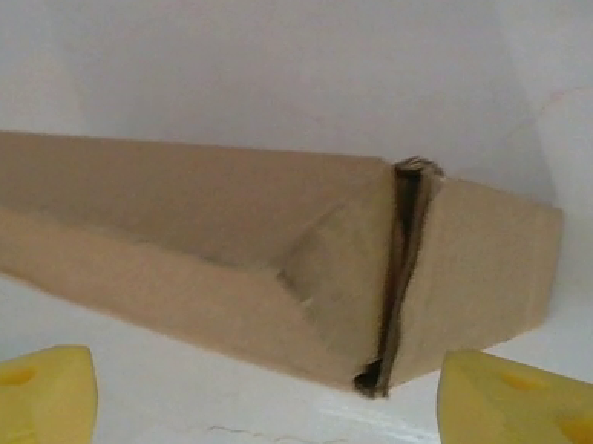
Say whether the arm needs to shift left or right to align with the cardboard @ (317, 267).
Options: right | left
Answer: right
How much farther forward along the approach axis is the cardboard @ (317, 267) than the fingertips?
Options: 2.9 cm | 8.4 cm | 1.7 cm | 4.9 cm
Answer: 2.9 cm
